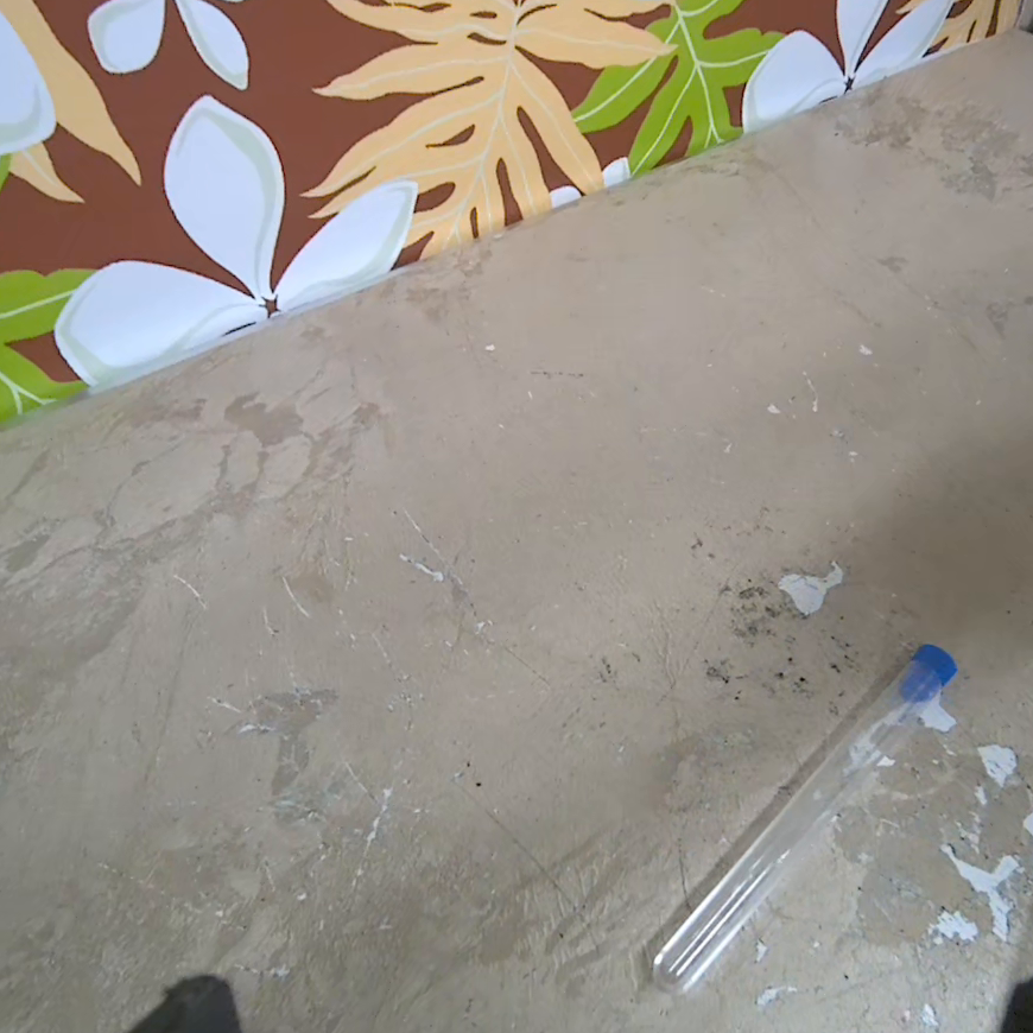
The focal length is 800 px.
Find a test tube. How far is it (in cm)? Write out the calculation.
Position in the image: (882, 723)
Opposite edges: (661, 988), (941, 649)
Size in pixels = √((941 − 661)² + (988 − 649)²) = 440 px
Actual size ≈ 15.8 cm
Depth = focal length × actual size / size in pixels = 800 × 15.8 / 440 = 28.7 cm
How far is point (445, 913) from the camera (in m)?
0.274
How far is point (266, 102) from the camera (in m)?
0.442
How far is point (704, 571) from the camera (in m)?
0.357
